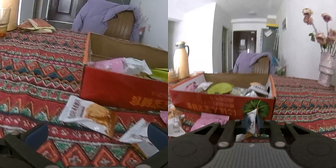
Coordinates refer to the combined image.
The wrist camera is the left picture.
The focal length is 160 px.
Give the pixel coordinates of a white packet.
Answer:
[136,134]

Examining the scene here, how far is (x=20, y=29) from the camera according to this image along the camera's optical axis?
58.8 centimetres

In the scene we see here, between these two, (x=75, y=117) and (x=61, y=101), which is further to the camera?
(x=61, y=101)

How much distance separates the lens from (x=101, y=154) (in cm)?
18.3

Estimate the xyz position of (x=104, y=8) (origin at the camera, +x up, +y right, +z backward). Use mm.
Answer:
(625, 162, -1172)

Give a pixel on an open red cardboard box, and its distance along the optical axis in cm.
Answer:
(141,90), 24.4 cm

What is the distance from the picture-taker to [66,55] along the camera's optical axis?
43.1 centimetres

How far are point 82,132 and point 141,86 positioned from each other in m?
0.12

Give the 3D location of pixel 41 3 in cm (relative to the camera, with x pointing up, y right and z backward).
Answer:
(210.9, -115.9, -362.5)

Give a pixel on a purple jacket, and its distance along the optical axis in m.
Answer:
[106, 15], 1.172 m

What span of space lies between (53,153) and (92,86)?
12.0cm

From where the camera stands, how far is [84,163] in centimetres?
17.0

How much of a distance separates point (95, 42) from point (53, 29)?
0.26m

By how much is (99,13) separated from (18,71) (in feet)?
3.45

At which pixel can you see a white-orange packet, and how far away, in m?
(89, 113), 0.227 m

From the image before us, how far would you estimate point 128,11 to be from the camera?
116.5 cm

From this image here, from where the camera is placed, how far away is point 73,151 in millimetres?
182

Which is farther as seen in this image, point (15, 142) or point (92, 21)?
point (92, 21)

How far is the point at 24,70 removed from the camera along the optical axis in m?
0.33

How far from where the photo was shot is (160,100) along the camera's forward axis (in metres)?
0.25

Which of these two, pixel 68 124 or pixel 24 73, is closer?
pixel 68 124
